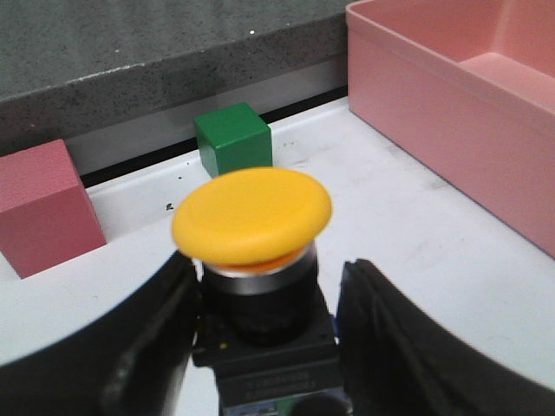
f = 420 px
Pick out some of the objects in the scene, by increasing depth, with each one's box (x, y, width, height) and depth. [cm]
- red block: [0, 140, 106, 138], 27.8 cm
- pink plastic bin: [347, 0, 208, 257], 29.0 cm
- green block: [193, 103, 79, 75], 32.7 cm

